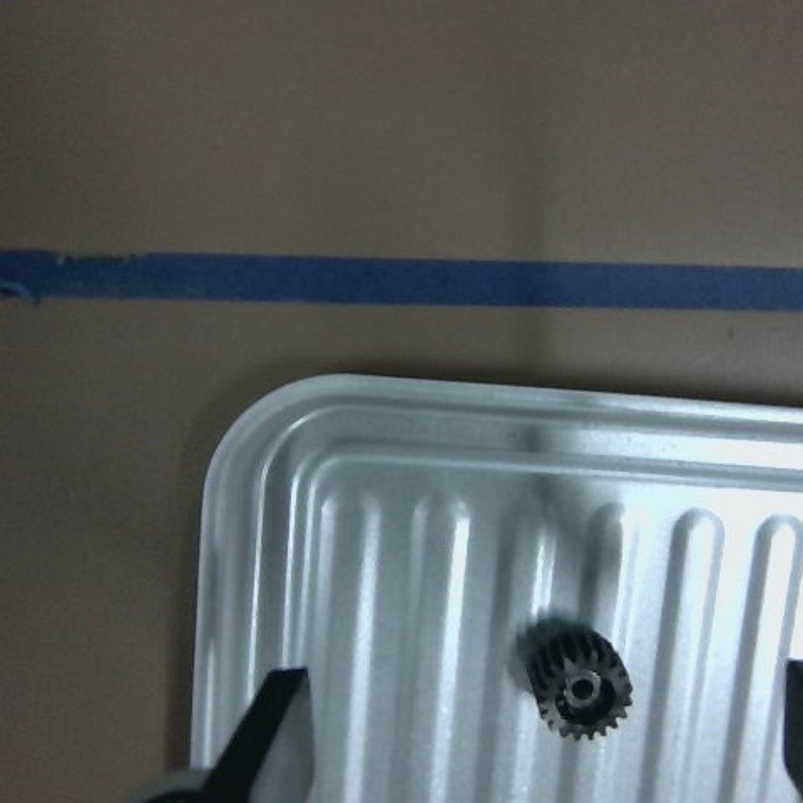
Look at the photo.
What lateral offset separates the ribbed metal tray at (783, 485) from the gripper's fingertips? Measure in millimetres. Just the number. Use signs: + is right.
56

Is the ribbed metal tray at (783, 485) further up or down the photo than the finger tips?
up

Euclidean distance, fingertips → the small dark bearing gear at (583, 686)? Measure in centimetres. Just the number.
1.9

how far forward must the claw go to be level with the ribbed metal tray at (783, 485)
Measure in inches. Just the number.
0.9

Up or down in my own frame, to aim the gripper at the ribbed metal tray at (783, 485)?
up

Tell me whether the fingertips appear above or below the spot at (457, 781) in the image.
above

